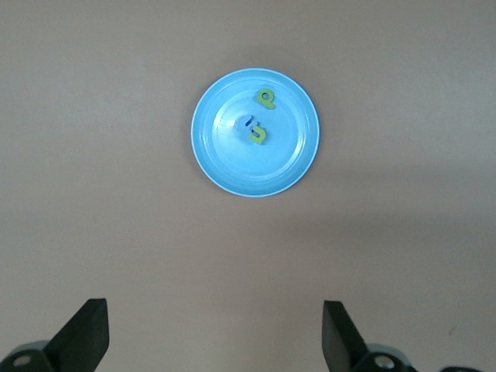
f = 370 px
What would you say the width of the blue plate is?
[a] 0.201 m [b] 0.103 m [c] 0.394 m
a
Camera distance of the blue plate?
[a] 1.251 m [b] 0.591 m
b
